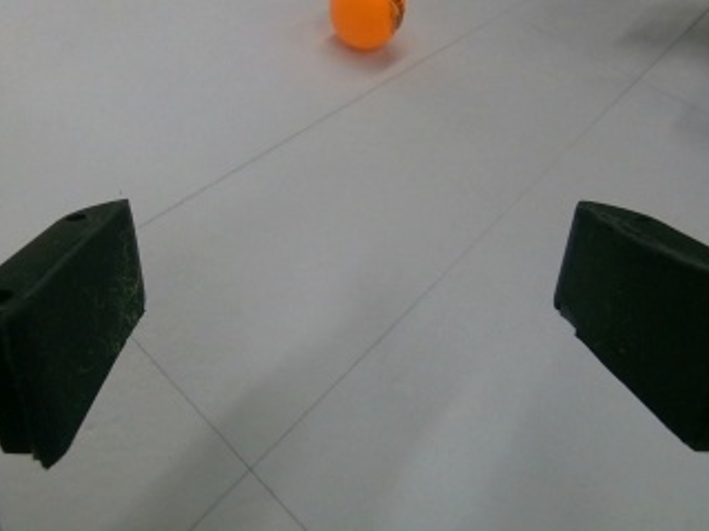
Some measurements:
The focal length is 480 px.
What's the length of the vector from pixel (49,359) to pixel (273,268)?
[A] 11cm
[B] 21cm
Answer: [A] 11cm
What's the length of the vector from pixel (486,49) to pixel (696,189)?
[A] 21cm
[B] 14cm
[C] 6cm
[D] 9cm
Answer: [B] 14cm
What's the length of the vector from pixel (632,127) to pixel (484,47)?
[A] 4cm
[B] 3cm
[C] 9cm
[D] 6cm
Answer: [C] 9cm
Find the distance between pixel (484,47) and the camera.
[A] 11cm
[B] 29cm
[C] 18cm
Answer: [B] 29cm
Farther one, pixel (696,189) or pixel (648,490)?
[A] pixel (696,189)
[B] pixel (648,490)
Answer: [A] pixel (696,189)
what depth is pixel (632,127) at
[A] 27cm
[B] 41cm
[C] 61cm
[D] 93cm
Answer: [A] 27cm
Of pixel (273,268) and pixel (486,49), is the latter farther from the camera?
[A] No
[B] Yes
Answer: [B] Yes
